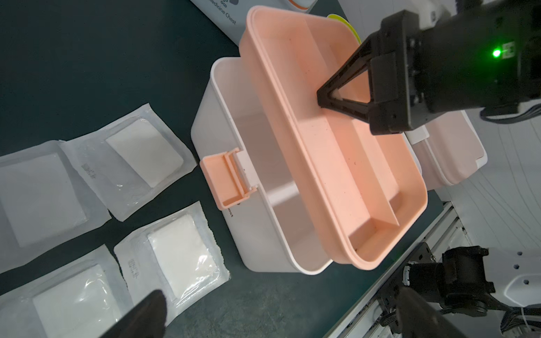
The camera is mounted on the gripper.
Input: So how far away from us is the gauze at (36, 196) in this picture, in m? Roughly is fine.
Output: 0.24 metres
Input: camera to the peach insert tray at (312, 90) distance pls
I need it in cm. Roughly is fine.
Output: 25 centimetres
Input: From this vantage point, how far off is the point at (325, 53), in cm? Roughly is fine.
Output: 26 centimetres
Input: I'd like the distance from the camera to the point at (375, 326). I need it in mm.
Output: 372 millimetres
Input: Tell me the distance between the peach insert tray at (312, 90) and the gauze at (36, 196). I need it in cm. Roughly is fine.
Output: 29 centimetres
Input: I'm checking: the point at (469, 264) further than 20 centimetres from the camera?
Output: Yep
